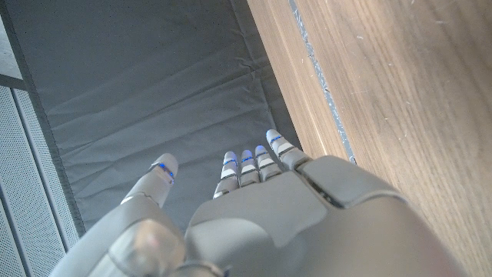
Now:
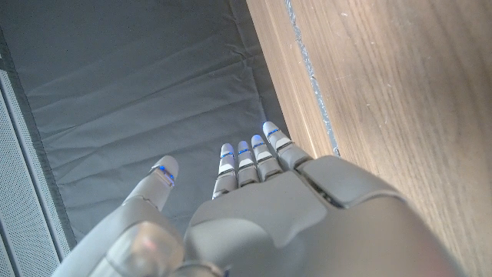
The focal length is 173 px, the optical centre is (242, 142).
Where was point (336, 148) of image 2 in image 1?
[352, 157]
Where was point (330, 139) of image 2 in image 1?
[345, 148]
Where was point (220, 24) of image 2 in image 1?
[228, 38]
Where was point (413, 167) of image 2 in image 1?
[436, 177]
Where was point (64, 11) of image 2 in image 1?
[81, 34]
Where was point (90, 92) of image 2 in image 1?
[106, 109]
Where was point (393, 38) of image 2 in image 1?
[412, 62]
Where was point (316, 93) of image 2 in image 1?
[330, 105]
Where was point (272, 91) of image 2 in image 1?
[281, 101]
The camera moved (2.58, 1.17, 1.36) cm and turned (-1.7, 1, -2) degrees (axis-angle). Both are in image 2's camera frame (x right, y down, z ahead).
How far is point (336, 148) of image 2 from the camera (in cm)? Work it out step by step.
Match in image 1: (352, 157)
Lens distortion: small
With the camera's turn undone = (352, 157) rotated by (1.7, -1, 2) degrees = (347, 155)
Parallax in x = 347 - 336 = 11 px
Pixels from centre = 347 - 242 = 105 px
Depth = (focal length * move right - pixels from centre * move ahead) / parallax = (173 * 2.58 - 105 * 1.36) / 11 = (446.34 - 142.8) / 11 = 303.54 / 11 = 27.6 cm
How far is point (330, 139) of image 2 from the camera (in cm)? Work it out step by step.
Match in image 1: (345, 148)
Lens distortion: small
With the camera's turn undone = (345, 148) rotated by (1.7, -1, 2) degrees = (341, 146)
Parallax in x = 341 - 330 = 11 px
Pixels from centre = 341 - 242 = 99 px
Depth = (focal length * move right - pixels from centre * move ahead) / parallax = (173 * 2.58 - 99 * 1.36) / 11 = (446.34 - 134.64) / 11 = 311.7 / 11 = 28.3 cm
